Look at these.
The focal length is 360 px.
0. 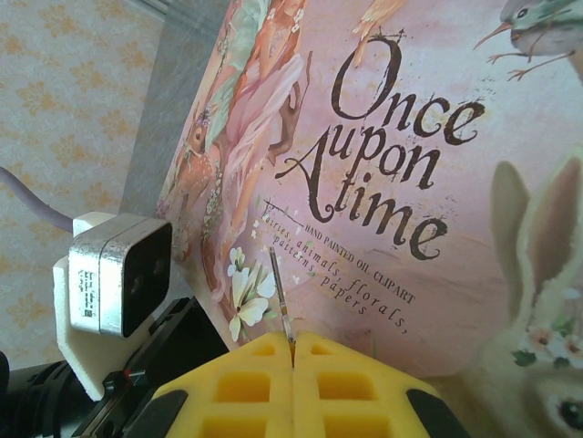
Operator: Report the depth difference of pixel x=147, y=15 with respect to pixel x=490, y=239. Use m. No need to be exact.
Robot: 0.63
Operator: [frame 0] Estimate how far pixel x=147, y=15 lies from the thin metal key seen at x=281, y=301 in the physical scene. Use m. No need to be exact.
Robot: 0.78
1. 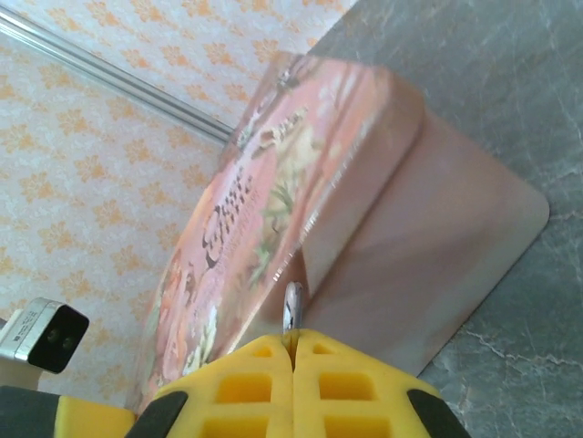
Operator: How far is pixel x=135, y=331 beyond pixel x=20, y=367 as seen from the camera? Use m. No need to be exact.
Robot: 0.44
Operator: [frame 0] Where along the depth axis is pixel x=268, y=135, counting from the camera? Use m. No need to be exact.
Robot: 0.15
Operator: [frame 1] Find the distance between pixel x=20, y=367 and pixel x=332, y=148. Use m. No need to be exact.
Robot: 0.26
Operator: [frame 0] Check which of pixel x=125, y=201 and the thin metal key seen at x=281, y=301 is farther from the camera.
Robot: pixel x=125, y=201
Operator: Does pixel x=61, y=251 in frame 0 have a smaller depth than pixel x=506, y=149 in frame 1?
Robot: nope
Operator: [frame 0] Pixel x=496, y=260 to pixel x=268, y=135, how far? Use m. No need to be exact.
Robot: 0.10
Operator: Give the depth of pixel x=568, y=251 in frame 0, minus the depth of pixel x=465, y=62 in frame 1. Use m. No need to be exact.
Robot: -0.14
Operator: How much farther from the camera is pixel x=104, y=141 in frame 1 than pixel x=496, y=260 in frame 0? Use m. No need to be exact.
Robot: 0.63
